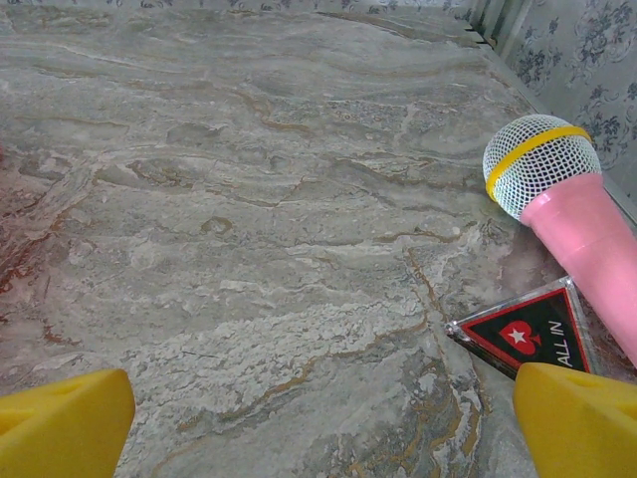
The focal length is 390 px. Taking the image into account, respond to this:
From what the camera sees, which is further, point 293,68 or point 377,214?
point 293,68

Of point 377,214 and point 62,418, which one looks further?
point 377,214

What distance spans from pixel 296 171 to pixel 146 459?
15.4 cm

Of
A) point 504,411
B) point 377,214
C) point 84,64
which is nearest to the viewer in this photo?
point 504,411

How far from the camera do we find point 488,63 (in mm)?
334

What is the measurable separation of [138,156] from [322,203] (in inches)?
4.33

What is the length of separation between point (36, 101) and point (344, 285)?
0.232 m

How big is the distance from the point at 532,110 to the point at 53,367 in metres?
0.335

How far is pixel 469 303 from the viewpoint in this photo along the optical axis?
178 mm

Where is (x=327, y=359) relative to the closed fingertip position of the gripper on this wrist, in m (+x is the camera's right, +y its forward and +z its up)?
(0.002, 0.062, -0.013)

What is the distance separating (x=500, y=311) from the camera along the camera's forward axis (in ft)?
0.552

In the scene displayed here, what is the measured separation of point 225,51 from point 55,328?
0.796 ft

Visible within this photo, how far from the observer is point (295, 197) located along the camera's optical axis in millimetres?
212

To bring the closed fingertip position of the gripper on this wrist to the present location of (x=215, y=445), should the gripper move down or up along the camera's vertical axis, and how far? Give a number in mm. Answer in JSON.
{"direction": "down", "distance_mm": 36}

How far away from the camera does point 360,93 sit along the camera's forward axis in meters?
0.285

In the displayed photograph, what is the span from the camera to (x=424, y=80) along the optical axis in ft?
1.001

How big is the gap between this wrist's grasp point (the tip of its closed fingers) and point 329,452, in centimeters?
5.7

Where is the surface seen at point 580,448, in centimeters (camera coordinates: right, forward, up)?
(4.9, 7.2, -3.9)

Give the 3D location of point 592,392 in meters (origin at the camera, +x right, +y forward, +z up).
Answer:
(0.052, 0.073, -0.029)

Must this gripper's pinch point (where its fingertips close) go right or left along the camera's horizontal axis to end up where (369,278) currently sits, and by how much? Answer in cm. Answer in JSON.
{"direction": "right", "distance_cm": 2.2}

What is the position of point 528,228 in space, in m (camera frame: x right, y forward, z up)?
(0.114, 0.211, 0.006)

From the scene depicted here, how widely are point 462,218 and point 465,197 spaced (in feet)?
0.058

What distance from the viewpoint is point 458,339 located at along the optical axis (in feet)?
0.534

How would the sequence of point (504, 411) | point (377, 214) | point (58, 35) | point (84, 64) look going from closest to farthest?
point (504, 411), point (377, 214), point (84, 64), point (58, 35)

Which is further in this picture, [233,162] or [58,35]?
[58,35]

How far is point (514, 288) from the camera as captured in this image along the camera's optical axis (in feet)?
0.608

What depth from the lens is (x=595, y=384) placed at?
0.253ft
